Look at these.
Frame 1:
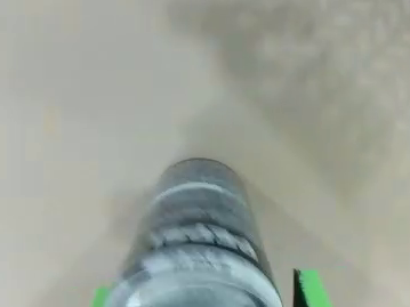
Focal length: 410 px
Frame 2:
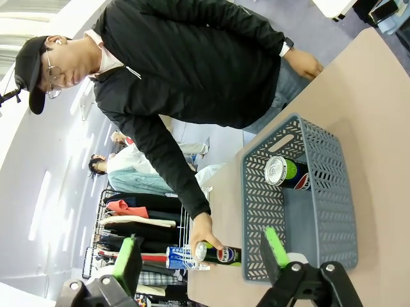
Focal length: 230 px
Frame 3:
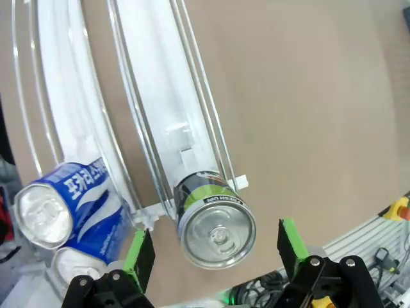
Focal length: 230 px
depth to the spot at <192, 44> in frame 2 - 56.7 cm
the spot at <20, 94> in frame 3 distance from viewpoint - 22.8 cm
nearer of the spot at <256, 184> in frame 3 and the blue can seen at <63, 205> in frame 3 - the blue can seen at <63, 205> in frame 3
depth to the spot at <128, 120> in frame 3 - 26.4 cm
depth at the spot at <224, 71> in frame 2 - 61.4 cm
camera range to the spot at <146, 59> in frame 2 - 56.8 cm
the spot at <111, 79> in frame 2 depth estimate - 60.9 cm
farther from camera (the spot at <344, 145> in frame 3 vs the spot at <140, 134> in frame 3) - the spot at <344, 145> in frame 3
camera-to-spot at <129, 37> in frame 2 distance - 53.5 cm
